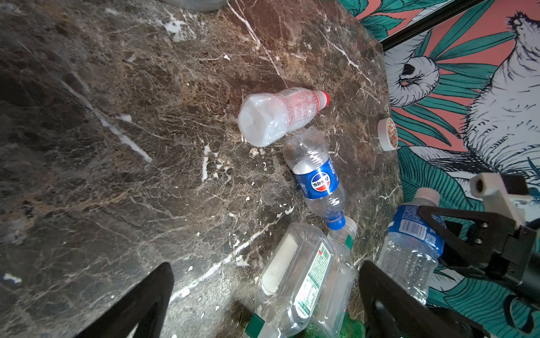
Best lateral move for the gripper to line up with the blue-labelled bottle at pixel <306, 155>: right.
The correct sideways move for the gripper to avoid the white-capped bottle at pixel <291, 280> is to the left.
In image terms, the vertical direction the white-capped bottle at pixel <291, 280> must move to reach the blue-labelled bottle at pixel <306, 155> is up.
